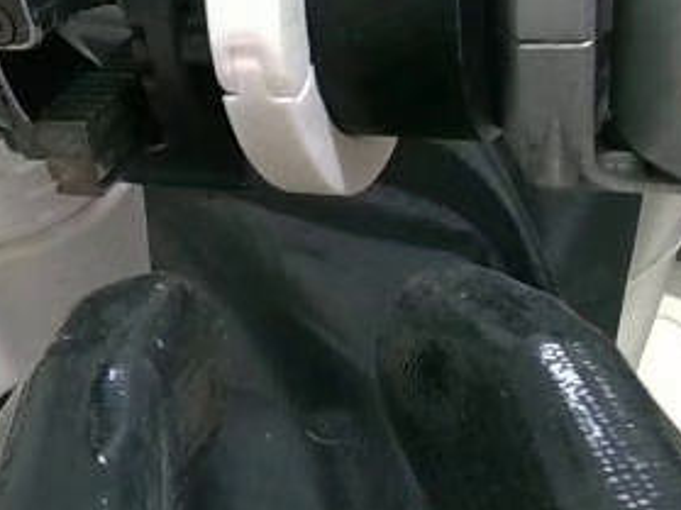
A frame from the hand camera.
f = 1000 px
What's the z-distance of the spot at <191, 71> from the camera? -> 114 mm
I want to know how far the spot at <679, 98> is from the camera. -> 99 mm
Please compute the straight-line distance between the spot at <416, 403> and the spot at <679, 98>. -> 39 mm
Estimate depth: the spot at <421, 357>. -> 90 mm
